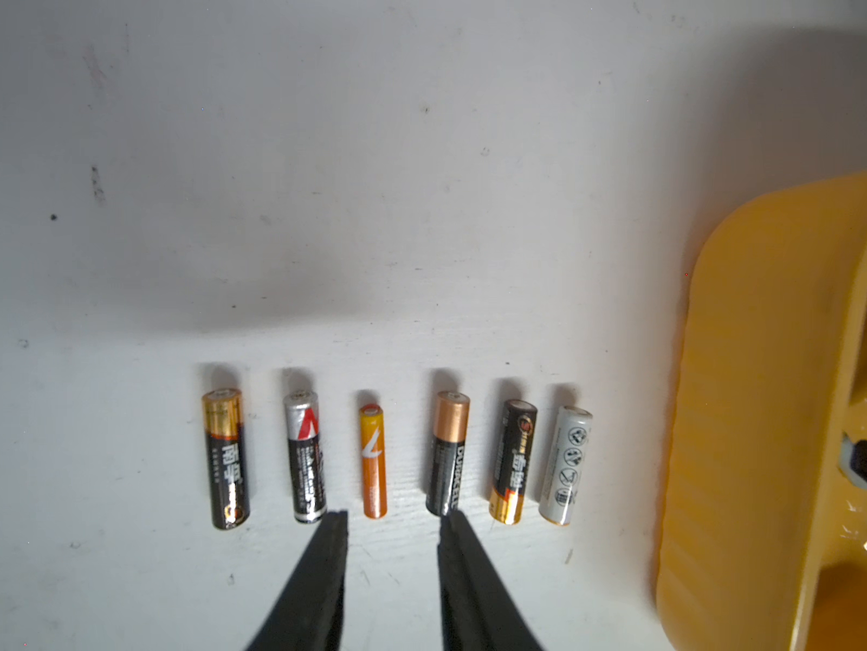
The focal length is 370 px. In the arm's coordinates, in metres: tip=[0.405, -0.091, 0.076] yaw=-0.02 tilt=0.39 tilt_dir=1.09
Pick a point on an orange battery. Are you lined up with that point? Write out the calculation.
Orange battery: at (371, 461)
Spot straight below the gripper: (373, 436)
Error right in the picture ~ -0.001 m
Error up in the picture ~ -0.010 m
Picture right, in the arm's axes = (cos(yaw), sin(yaw)) = (cos(-0.02), sin(-0.02)) = (1.000, -0.020)
Picture up, in the arm's axes = (-sin(yaw), cos(yaw)) = (0.020, 1.000)
Move = error right * picture right + error up * picture up = -0.001 * (1.000, -0.020) + (-0.010) * (0.020, 1.000) = (-0.001, -0.010) m
Target = tip + move = (0.405, -0.091) + (-0.001, -0.010) = (0.404, -0.101) m
Length of the move = sqrt((-0.001)**2 + (-0.010)**2) = 0.010 m
Lined up (within 0.02 m)? 0.010 < 0.02, so yes
